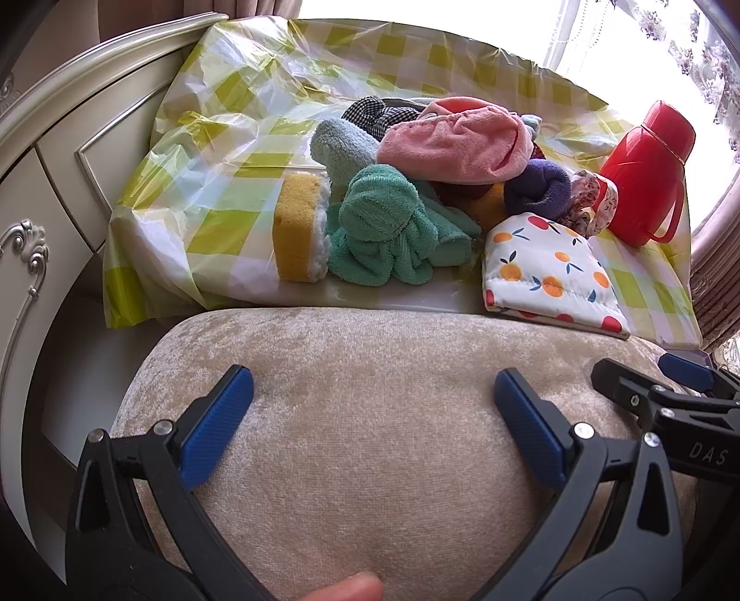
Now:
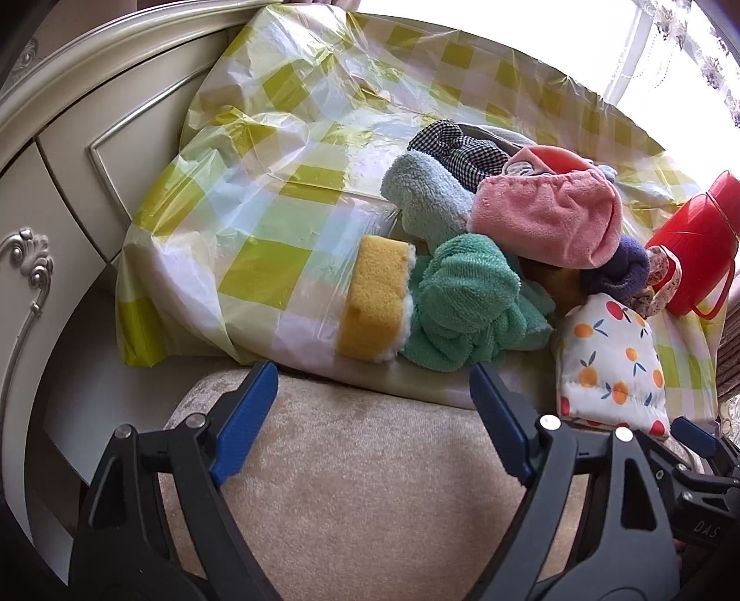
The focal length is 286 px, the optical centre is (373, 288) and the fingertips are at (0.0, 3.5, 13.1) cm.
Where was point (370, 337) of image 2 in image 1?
[294, 244]
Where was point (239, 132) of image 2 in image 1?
[198, 130]
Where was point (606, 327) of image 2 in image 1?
[527, 233]
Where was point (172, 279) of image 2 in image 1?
[149, 241]
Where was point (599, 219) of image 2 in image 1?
[500, 142]
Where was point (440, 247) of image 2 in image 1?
[352, 180]
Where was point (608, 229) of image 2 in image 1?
[512, 150]
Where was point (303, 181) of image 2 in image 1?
[254, 164]
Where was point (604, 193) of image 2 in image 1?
[504, 122]
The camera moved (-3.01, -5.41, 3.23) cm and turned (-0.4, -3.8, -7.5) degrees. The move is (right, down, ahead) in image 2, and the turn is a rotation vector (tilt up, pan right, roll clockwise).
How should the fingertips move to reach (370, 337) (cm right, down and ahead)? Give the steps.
Same point in image 1: (294, 244)
Lens distortion: small
Corrected for the turn = (294, 244) rotated by (0.4, 3.8, 7.5) degrees = (320, 234)
Shift in y = 234 − 337 = -103 px
Pixels from centre = 234 − 288 = -54 px
Depth = (focal length × move down − pixels from centre × move ahead) ÷ shift = (286 × (-5.41) − (-54) × 3.23) ÷ (-103) = (-1547.26 − (-174.42)) ÷ (-103) = -1372.84 ÷ (-103) = 13.3 cm
Right of the camera = (x − centre x) × depth ÷ focal length = (370 − 373) × 13.3 ÷ 286 = -0.1 cm
Down from the camera = (y − centre y) × depth ÷ focal length = (337 − 288) × 13.3 ÷ 286 = 2.3 cm
From the fingertips = (right, down, depth) − fingertips = (-0.1, 2.3, 13.3) − (0.0, 3.5, 13.1) = (-0.1, -1.2, 0.2) cm
Would closing now pinch that exact spot? maybe
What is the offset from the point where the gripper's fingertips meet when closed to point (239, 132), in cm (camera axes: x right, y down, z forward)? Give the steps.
Same point in image 1: (198, 130)
Lens distortion: too large to triangulate
Depth ≈ 20.3 cm
Right of the camera ≈ -11.8 cm
Down from the camera ≈ -13.7 cm
From the fingertips = (right, down, depth) − fingertips = (-11.8, -13.7, 20.3) − (0.0, 3.5, 13.1) = (-11.8, -17.2, 7.2) cm
Would closing now pinch that exact spot? no
